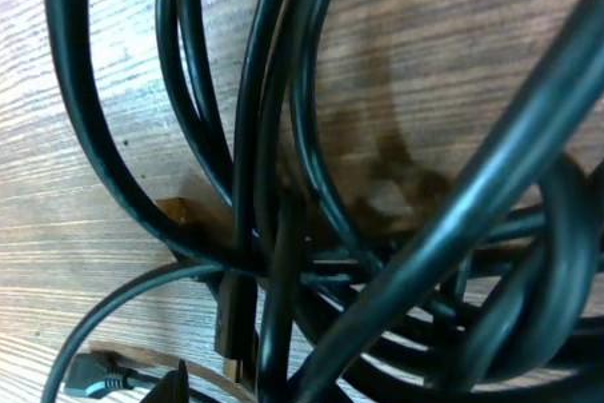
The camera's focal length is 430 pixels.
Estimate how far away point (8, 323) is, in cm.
26.0
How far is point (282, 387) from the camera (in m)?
0.084
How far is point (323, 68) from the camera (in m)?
0.110
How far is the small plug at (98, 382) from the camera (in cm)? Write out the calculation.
Physical size: about 2.1 cm
Edge pixels: (97, 398), (101, 353)
Size in pixels = sqrt((101 - 97)^2 + (398 - 353)^2) = 45 px
Depth = focal length * physical size / size in pixels = 430 * 2.1 / 45 = 20.1 cm
